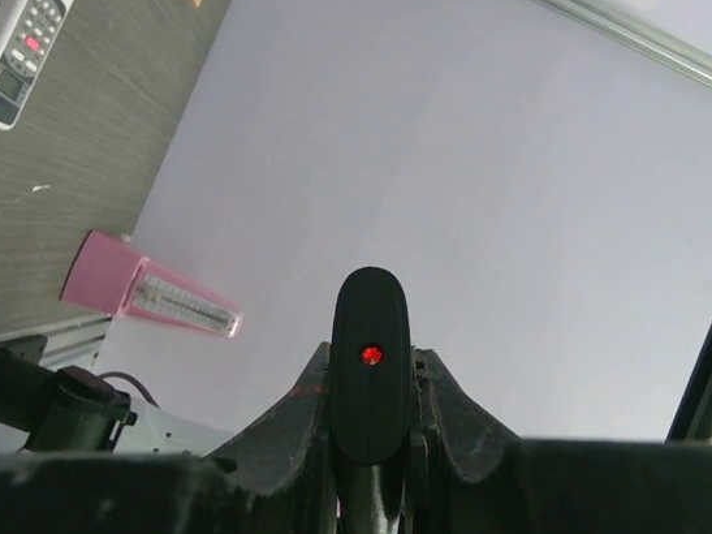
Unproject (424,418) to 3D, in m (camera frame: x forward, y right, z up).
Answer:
(0.089, 0.011, -0.024)

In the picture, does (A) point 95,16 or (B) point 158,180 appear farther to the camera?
(B) point 158,180

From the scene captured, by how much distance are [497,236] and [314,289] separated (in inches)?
11.97

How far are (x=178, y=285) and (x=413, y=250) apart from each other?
14.12 inches

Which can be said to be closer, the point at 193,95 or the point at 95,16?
the point at 95,16

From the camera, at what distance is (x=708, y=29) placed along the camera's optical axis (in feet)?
2.683

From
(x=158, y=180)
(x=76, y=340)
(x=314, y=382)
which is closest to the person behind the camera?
(x=314, y=382)

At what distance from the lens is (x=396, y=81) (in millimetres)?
881

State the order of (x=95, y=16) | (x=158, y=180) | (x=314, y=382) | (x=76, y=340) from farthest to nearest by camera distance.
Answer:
(x=158, y=180) → (x=76, y=340) → (x=95, y=16) → (x=314, y=382)

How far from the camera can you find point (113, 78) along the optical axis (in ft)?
1.947

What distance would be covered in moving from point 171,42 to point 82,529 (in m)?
0.751

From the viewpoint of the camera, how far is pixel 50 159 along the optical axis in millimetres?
541

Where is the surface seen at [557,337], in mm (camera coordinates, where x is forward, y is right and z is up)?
(900, 331, -116)

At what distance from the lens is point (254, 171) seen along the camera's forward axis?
0.872 meters

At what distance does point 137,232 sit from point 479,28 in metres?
0.616

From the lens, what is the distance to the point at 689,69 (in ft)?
2.875

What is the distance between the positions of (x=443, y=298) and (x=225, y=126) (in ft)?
1.399

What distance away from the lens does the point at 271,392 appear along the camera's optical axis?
88.2cm

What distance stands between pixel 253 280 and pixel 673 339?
0.699 m

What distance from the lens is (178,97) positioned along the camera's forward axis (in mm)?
791

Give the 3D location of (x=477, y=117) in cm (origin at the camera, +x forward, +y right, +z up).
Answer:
(88.8, 19.3, 23.6)

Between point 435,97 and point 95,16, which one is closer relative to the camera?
point 95,16

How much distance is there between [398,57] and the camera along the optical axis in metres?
0.881
